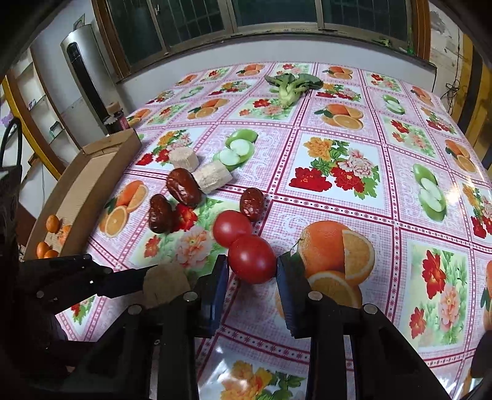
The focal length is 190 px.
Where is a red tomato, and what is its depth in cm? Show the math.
Position in the image: (251, 257)
Opposite edges: (237, 239), (267, 280)
Size in the image = sqrt((267 - 237)^2 + (280 - 239)^2) = 51 px
True size: about 3.2 cm
Depth = focal length * true size / size in the image = 190 * 3.2 / 51 = 11.9 cm
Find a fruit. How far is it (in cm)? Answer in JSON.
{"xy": [117, 220], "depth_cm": 19.6}
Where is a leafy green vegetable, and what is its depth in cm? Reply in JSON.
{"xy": [291, 88], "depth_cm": 27.6}
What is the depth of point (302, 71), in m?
0.376
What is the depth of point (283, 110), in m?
0.271
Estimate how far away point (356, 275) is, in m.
0.121
